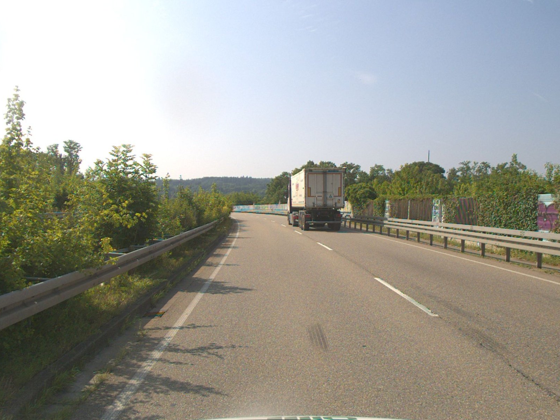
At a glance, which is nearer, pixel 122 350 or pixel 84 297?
pixel 122 350

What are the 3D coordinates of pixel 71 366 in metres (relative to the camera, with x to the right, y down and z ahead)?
(-1.89, 1.35, 5.14)

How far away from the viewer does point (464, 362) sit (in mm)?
5716

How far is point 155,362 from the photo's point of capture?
5791 mm

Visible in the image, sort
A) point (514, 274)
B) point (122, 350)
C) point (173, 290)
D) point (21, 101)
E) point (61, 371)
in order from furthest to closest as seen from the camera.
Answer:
point (514, 274), point (173, 290), point (21, 101), point (122, 350), point (61, 371)

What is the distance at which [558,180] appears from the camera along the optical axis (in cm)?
1958

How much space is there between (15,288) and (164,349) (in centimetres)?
168

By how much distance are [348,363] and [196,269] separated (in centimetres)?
875

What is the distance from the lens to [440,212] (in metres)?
32.7

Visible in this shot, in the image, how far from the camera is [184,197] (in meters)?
22.7

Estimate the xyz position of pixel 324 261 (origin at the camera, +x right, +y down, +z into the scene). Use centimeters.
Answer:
(124, 137, 1565)

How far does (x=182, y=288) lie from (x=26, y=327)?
4.77 m

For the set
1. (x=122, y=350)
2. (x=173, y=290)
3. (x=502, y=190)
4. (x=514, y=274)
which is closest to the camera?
(x=122, y=350)

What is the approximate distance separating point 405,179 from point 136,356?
132 feet

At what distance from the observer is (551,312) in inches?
331

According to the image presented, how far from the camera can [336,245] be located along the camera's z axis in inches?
861

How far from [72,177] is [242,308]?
5519 centimetres

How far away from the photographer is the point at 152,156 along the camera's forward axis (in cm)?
1239

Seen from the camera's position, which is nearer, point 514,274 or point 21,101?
point 21,101

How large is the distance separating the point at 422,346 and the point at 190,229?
1372 centimetres

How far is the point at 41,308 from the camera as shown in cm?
581

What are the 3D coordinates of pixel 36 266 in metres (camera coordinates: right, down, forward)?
(-3.03, 0.67, 7.06)
